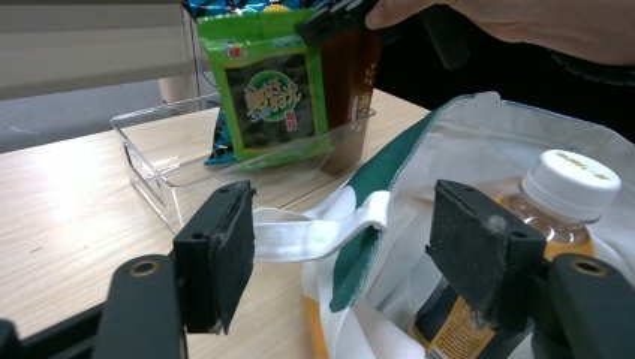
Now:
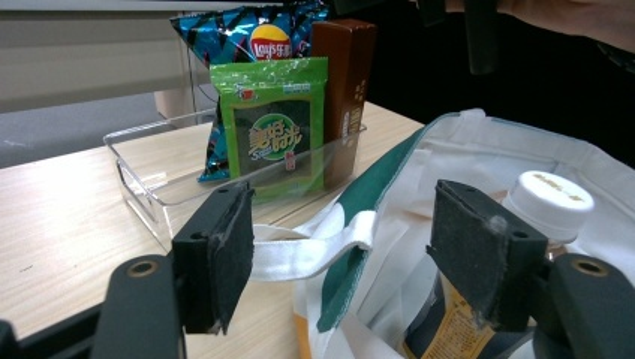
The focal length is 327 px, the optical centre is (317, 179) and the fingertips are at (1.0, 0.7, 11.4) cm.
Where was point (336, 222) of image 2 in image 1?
[347, 204]
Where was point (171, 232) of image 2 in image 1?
[180, 216]
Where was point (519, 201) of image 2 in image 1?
[541, 180]
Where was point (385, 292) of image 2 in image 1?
[394, 276]
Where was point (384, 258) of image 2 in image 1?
[393, 243]
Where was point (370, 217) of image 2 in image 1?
[385, 197]
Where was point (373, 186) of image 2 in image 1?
[386, 167]
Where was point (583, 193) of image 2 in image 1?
[609, 172]
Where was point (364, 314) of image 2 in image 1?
[374, 298]
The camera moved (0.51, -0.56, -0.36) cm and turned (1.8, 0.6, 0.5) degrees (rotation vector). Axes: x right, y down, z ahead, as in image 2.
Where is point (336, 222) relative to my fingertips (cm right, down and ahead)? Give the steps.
Same point in image 1: (347, 204)
Lens distortion: small
With the camera's turn undone = (347, 204) rotated by (-1.8, -0.6, -0.5) degrees = (344, 214)
Disparity in x = 344 - 336 = 8 px, too small to triangulate
Estimated depth ~ 22.6 cm
Right of the camera = (x - centre x) * depth / focal length = (336 - 317) * 22.6 / 327 = 1.3 cm
Down from the camera = (y - centre y) * depth / focal length = (222 - 179) * 22.6 / 327 = 3.0 cm
From the fingertips = (right, down, depth) - fingertips = (1.3, 3.0, 22.6) - (1.0, 0.7, 11.4) = (0.3, 2.3, 11.2) cm
Would the fingertips close on that exact spot? no
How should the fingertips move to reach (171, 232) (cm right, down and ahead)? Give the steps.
Same point in image 1: (180, 216)
Lens distortion: small
With the camera's turn undone = (180, 216) rotated by (-1.8, -0.6, -0.5) degrees = (176, 228)
Disparity in x = 176 - 171 = 5 px, too small to triangulate
Estimated depth ~ 27.6 cm
Right of the camera = (x - centre x) * depth / focal length = (171 - 317) * 27.6 / 327 = -12.3 cm
Down from the camera = (y - centre y) * depth / focal length = (232 - 179) * 27.6 / 327 = 4.5 cm
From the fingertips = (right, down, depth) - fingertips = (-12.3, 4.5, 27.6) - (1.0, 0.7, 11.4) = (-13.3, 3.8, 16.2) cm
Would the fingertips close on that exact spot? no
